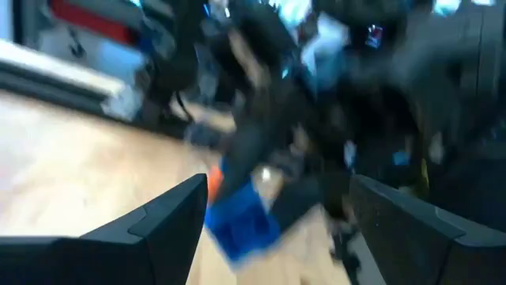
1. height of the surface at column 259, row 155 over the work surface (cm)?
22.3 cm
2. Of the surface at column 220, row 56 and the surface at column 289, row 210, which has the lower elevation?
the surface at column 289, row 210
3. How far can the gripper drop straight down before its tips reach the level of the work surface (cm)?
23.3 cm
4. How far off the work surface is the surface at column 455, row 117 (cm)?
28.4 cm
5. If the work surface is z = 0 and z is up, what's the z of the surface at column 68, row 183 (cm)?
0.0 cm
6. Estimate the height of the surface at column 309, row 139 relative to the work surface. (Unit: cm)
22.8 cm
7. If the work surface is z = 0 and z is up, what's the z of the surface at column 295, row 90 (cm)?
25.9 cm
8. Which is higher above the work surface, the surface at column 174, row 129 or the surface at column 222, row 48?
the surface at column 222, row 48
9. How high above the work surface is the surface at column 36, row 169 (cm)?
0.0 cm
